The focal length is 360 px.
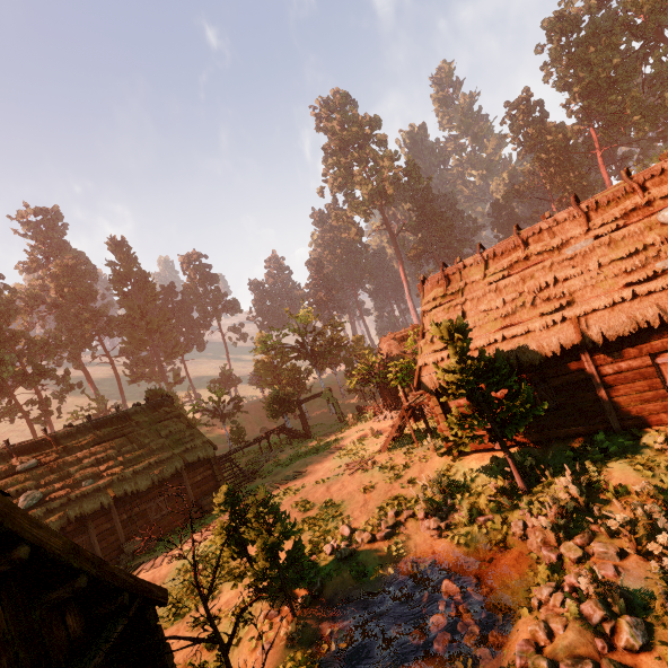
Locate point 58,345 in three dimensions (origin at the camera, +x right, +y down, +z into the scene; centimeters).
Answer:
(-3702, 162, 4853)

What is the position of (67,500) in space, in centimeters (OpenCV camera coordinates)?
(-1333, 832, 1794)

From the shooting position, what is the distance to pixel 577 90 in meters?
52.9

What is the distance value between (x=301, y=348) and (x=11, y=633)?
132 ft

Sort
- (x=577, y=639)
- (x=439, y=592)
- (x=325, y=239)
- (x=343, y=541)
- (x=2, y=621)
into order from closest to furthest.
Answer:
(x=2, y=621), (x=577, y=639), (x=439, y=592), (x=343, y=541), (x=325, y=239)

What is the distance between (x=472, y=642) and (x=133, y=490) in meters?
18.4

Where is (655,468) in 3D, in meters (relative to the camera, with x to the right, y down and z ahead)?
(8.67, 3.65, 9.68)

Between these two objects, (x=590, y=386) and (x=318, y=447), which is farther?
(x=318, y=447)

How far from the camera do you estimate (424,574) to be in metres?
11.0

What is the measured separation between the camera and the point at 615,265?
39.6 ft

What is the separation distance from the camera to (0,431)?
64.3 m

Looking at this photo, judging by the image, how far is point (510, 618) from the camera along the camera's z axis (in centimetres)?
827

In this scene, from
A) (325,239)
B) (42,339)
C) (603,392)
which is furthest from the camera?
(325,239)

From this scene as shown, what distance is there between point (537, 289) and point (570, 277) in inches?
43.3

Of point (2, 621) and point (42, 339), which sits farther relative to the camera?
point (42, 339)

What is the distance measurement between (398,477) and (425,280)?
990cm

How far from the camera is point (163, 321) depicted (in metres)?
59.5

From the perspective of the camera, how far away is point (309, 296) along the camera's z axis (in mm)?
73898

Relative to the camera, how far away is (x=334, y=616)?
33.5 feet

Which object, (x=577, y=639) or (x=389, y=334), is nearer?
(x=577, y=639)

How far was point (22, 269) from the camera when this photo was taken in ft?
194

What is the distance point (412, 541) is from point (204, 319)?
197 feet

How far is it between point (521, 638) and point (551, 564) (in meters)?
2.23
